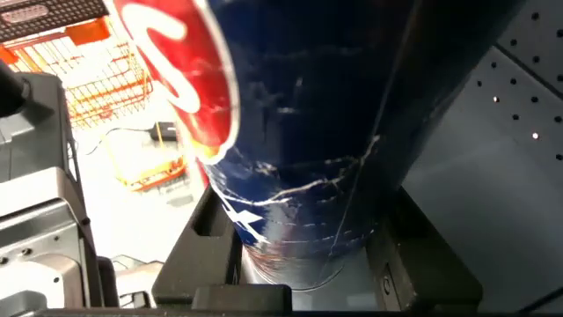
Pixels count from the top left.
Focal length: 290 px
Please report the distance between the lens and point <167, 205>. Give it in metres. 1.090 m
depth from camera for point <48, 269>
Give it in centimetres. 32.5 cm
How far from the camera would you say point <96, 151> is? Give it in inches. 50.4 in
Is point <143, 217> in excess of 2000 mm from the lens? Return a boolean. false
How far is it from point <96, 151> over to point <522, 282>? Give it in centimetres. 146.9 cm
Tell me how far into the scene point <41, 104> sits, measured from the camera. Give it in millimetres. 432 mm
